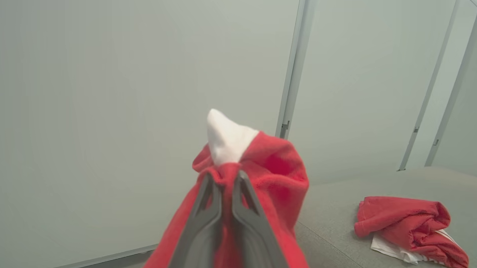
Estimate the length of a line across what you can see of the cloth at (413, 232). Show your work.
Physical span: about 11.8 cm
Opposite edges: (408, 261), (419, 200)
Apparent span = sqrt((419 - 408)^2 + (261 - 200)^2) = 62 px
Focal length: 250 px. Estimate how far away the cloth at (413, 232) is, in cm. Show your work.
Depth = focal length * physical span / apparent span = 250 * 11.8 / 62 = 47.6 cm
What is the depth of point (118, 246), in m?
0.77
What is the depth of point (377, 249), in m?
0.48
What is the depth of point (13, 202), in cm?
58.2
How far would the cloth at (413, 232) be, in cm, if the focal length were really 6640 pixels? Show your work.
Depth = focal length * physical span / apparent span = 6640 * 11.8 / 62 = 1263.7 cm
